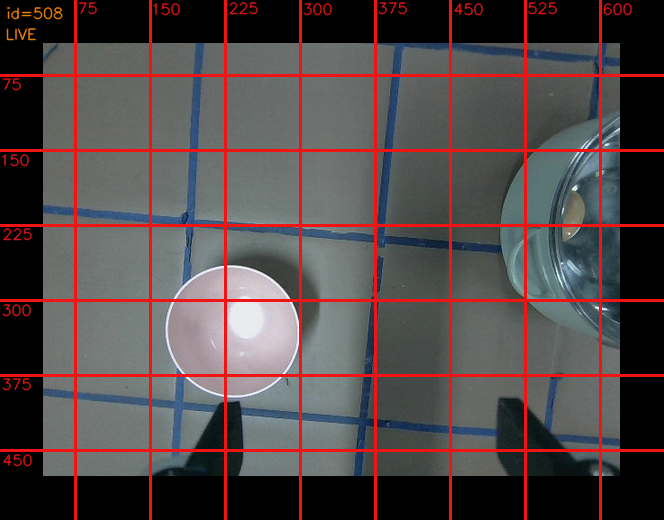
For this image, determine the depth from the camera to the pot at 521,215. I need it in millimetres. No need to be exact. 441 millimetres
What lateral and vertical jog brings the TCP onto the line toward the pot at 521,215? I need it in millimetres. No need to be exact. right 183 millimetres and up 73 millimetres
